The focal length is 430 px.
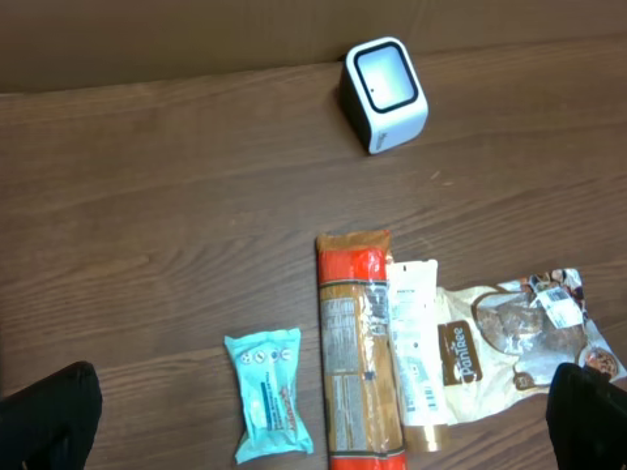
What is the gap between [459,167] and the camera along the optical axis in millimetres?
607

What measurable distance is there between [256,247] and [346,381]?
0.639ft

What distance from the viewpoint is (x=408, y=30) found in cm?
62.2

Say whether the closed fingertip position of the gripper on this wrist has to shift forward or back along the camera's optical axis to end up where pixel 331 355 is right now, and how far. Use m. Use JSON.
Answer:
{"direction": "forward", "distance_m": 0.378}

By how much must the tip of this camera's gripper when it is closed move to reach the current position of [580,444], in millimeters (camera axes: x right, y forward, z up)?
(49, -19, -5)

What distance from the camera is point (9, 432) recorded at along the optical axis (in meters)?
0.069

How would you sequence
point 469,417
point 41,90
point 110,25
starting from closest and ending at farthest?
point 469,417 < point 110,25 < point 41,90

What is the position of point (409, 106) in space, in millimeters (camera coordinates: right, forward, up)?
(126, 553, 168)

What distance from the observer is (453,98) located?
2.128ft

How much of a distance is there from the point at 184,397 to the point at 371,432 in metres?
0.206

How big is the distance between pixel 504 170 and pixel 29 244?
0.637 metres

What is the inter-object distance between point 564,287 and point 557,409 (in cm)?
51.8

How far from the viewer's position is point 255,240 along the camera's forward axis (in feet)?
1.762

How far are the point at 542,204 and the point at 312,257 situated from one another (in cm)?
34.4

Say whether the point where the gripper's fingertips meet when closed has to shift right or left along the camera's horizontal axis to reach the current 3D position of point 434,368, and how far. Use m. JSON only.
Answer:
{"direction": "right", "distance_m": 0.139}

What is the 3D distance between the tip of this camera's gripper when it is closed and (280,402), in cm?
38.5

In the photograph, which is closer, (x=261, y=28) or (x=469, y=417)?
(x=469, y=417)

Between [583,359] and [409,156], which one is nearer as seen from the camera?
[583,359]

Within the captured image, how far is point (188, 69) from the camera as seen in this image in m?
0.605

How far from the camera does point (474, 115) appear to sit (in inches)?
25.25

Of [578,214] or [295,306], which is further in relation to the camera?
[578,214]

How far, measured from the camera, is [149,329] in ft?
1.601

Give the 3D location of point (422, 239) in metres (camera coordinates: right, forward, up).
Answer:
(0.145, 0.562, -0.006)

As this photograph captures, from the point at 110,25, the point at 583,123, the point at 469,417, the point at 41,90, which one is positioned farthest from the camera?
the point at 583,123

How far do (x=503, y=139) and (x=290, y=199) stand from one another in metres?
0.338

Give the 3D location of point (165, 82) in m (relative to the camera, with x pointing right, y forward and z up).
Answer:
(-0.210, 0.603, 0.216)

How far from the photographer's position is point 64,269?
19.73 inches
